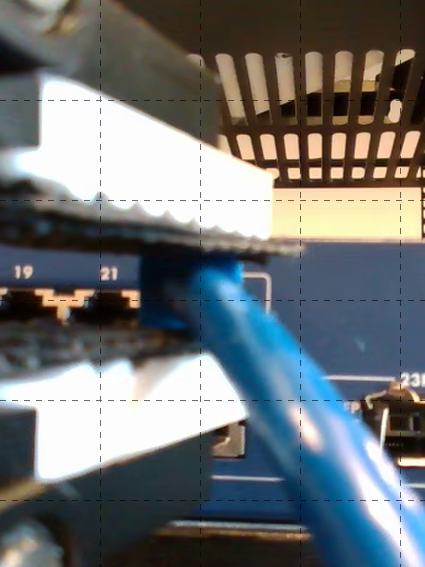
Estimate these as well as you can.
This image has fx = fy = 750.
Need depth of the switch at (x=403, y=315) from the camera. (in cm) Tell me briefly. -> The switch at (x=403, y=315) sits about 11.1 cm away.
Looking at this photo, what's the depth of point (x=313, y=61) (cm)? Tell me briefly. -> Close to 34.9 cm.
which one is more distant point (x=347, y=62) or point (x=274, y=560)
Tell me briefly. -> I'd go with point (x=347, y=62).
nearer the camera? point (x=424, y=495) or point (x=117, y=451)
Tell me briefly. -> That would be point (x=117, y=451).
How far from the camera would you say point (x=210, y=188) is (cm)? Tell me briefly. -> Around 9.1 cm.
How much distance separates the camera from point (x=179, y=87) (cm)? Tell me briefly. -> Around 8.5 cm.
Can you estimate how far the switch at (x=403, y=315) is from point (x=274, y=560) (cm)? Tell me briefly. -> Around 4.0 cm, point to point.
